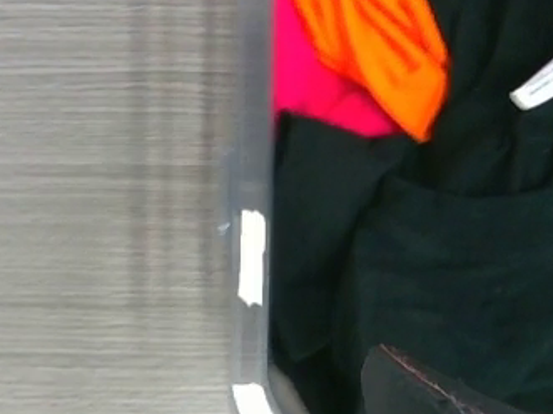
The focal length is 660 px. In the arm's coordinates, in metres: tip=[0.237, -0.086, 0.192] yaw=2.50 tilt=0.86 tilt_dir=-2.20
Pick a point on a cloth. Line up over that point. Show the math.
Cloth: pixel (366, 15)
Where the gripper would land: (181, 309)
Error right in the picture ≈ 0.078 m
Error up in the picture ≈ 0.126 m
Picture right, in the arm's axes = (cos(yaw), sin(yaw)) = (cos(2.50), sin(2.50)) = (-0.801, 0.598)
Picture up, in the arm's axes = (-sin(yaw), cos(yaw)) = (-0.598, -0.801)
Move = error right · picture right + error up · picture up = 0.078 · (-0.801, 0.598) + 0.126 · (-0.598, -0.801) = (-0.138, -0.054) m
Target = tip + move = (0.237, -0.086) + (-0.138, -0.054) = (0.099, -0.140) m
Distance to move = √((-0.138)² + (-0.054)²) = 0.148 m
Already lined up (within 0.02 m)? 0.148 ≥ 0.02, so no
